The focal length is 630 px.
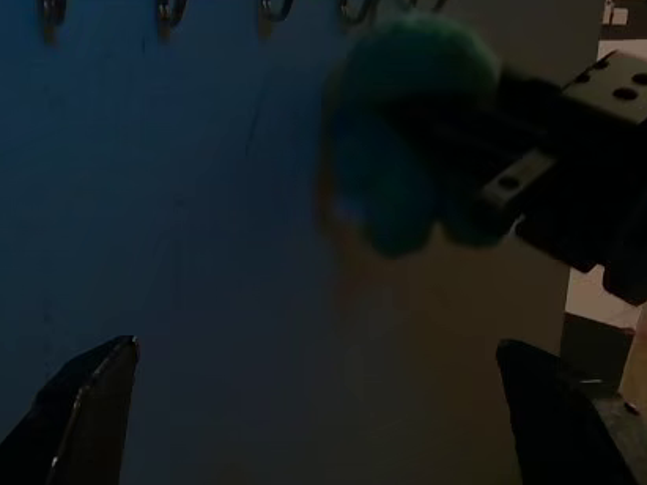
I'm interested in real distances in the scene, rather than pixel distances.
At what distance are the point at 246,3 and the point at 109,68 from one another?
0.212 ft

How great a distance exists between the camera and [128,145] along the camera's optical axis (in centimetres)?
24.4

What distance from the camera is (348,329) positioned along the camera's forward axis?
0.337 m

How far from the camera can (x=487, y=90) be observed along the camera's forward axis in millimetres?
225

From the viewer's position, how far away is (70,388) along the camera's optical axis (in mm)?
83

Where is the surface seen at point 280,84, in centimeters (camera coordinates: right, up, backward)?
(-1.9, 6.9, -28.0)

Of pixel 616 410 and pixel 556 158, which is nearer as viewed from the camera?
pixel 616 410

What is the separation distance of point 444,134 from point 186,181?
4.18 inches

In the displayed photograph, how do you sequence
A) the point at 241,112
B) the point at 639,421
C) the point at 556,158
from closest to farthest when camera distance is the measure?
the point at 639,421 → the point at 556,158 → the point at 241,112

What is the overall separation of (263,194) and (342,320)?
8.6 cm

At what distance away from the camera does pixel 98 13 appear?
0.224 m

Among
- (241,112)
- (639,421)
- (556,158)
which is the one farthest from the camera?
(241,112)

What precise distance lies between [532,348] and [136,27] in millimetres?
192

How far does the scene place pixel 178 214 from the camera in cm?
26.5

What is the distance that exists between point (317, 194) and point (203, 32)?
0.090 m

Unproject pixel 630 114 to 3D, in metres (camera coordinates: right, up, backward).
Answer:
(0.087, 0.036, -0.189)

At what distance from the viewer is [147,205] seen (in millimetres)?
255

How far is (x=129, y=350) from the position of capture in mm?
102

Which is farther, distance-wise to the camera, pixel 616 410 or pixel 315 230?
pixel 315 230

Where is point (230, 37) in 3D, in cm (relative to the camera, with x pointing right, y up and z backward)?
(-3.8, 8.4, -26.1)

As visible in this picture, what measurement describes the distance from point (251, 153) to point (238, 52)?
42 mm

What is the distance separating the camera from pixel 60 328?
0.241 metres

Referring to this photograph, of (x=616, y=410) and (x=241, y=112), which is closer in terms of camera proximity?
(x=616, y=410)
